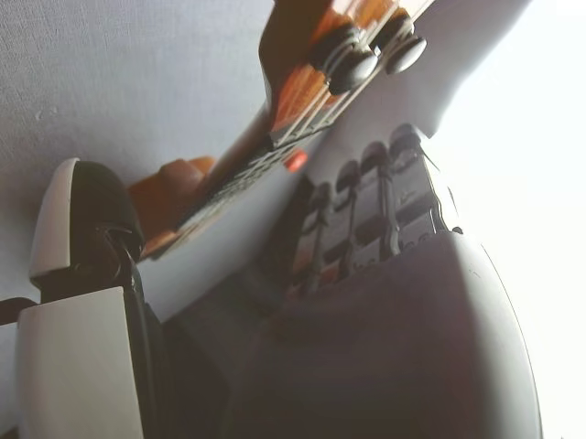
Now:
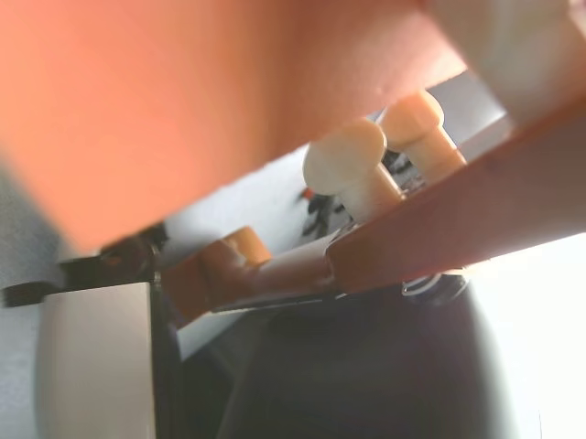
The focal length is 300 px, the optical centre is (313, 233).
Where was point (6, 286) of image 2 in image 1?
out of view
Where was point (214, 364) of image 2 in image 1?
[184, 334]
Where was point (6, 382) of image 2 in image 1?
out of view
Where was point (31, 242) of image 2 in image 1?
out of view
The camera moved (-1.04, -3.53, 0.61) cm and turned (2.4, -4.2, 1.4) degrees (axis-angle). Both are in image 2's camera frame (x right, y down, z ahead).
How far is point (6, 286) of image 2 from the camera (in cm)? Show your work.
Same point in image 1: out of view, so can't triangulate
Depth by eye ≈ 15.6 cm
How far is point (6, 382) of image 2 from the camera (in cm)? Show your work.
Same point in image 1: out of view, so can't triangulate
Depth by eye ≈ 22.1 cm
